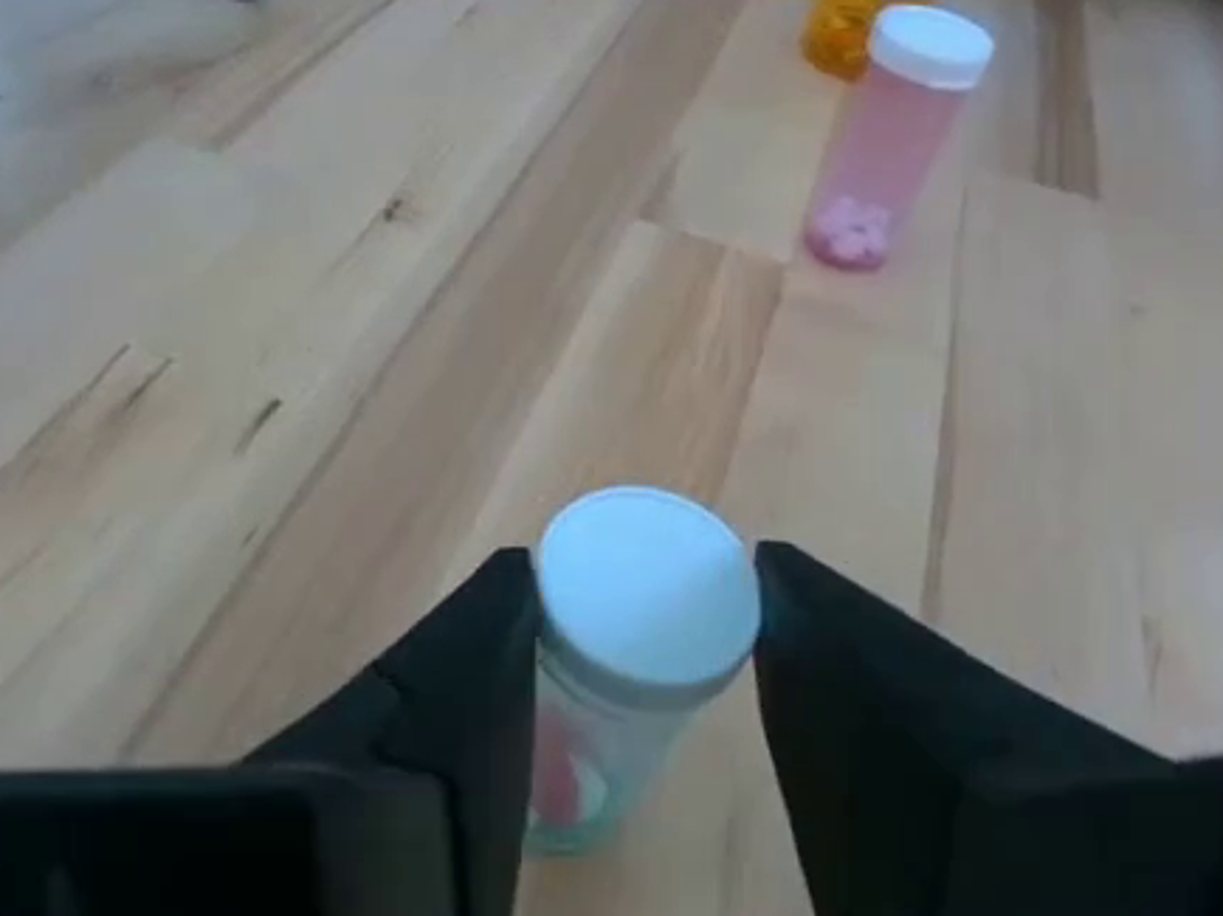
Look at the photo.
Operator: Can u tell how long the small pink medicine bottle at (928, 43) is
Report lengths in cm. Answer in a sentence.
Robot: Measured along its longest side, the small pink medicine bottle at (928, 43) is about 6.6 centimetres.
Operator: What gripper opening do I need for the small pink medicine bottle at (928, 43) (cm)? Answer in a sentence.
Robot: Side to side, the width of the small pink medicine bottle at (928, 43) is about 2.3 centimetres.
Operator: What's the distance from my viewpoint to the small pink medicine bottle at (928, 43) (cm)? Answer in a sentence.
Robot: The small pink medicine bottle at (928, 43) has a depth from the camera of 20.3 centimetres.
